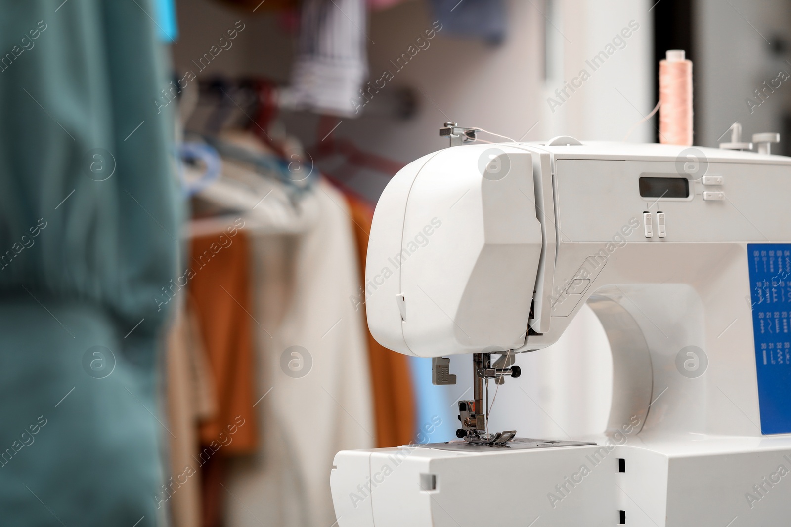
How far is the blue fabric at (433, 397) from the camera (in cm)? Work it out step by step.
Edges: (428, 358), (435, 442)
True size: about 7.5 cm
Apparent size = sqrt((435 - 428)^2 + (442 - 358)^2) = 84 px
Focal length: about 2090 px
Depth = focal length * true size / apparent size = 2090 * 7.5 / 84 = 186.6 cm
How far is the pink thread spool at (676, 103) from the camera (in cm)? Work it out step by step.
Edges: (676, 49), (676, 144)
True size: about 7.0 cm
Apparent size = 144 - 49 = 95 px
Depth = focal length * true size / apparent size = 2090 * 7.0 / 95 = 154.0 cm
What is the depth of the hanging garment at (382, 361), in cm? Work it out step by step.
Edges: (369, 203), (398, 446)
True size: about 21.2 cm
Apparent size = sqrt((398 - 369)^2 + (446 - 203)^2) = 245 px
Depth = focal length * true size / apparent size = 2090 * 21.2 / 245 = 180.8 cm
